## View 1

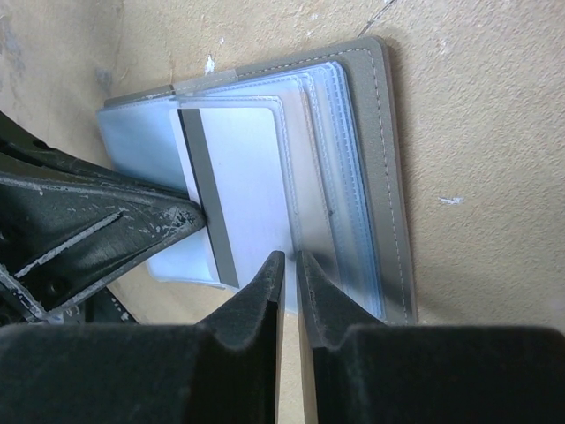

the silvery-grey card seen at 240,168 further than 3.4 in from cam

yes

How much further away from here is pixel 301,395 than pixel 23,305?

Pixel 301,395 is 1.5 in farther back.

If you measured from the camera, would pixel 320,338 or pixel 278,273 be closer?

Pixel 320,338, I think.

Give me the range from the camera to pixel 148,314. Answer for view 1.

Depth: 11.4 in.

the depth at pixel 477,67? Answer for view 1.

Somewhere near 3.9 in.

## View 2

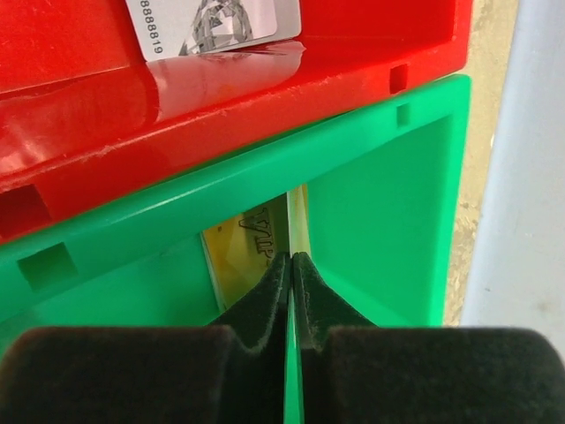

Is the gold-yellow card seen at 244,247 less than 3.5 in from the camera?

no

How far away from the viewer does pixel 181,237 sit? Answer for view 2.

I'd estimate 2.9 in.

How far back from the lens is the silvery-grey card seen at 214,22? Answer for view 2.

About 5.3 in.

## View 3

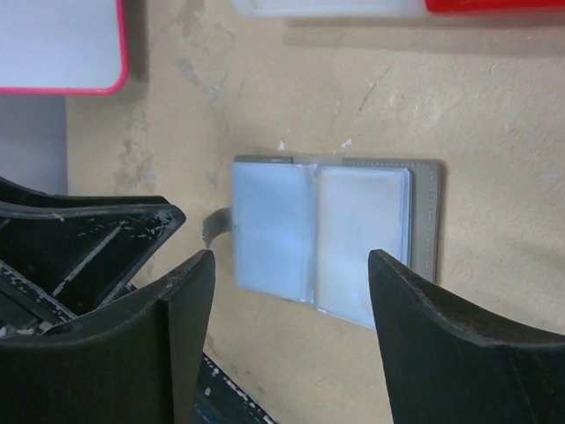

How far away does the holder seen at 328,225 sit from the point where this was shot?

About 9.3 in from the camera.

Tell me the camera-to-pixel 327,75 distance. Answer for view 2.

3.4 in, roughly.

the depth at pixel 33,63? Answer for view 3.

I'd say 14.2 in.

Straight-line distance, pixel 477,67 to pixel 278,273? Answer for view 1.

They're about 3.2 in apart.

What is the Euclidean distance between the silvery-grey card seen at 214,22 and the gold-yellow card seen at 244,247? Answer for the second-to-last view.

About 3.6 in, straight-line.

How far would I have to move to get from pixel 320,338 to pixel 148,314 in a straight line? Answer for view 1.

Around 10.0 in, point to point.

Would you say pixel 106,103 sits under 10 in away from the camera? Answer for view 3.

no

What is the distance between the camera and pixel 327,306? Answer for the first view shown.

Somewhere near 3.5 in.

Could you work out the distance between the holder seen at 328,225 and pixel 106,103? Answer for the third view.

About 13.4 in apart.

